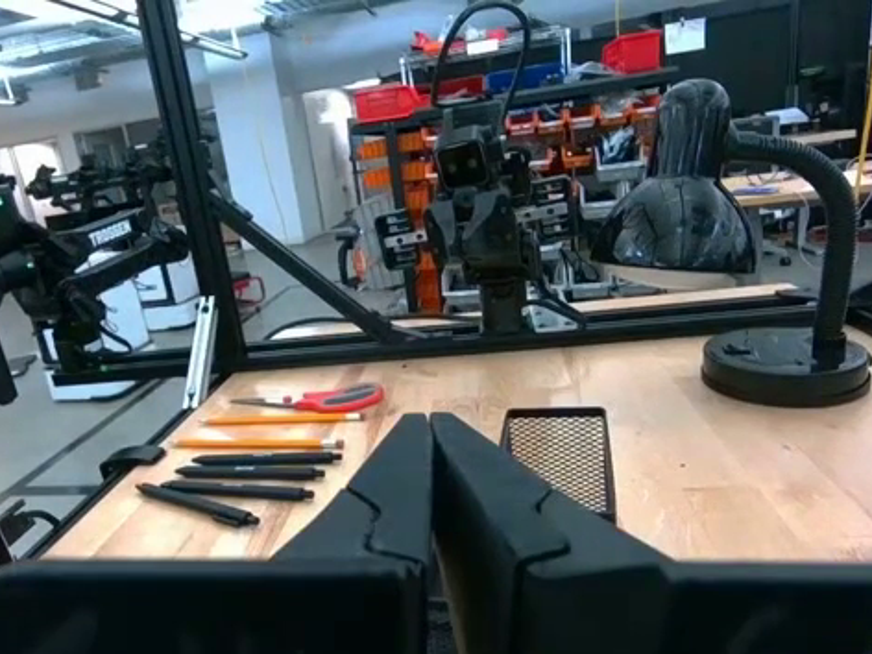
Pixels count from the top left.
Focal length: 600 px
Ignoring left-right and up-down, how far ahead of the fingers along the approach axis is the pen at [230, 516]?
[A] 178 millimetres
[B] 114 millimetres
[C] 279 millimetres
C
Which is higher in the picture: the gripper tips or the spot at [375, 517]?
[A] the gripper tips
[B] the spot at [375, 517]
A
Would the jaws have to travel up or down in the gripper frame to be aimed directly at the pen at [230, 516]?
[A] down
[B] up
A
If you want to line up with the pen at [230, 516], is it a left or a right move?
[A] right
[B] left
B
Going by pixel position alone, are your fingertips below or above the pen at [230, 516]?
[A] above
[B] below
A
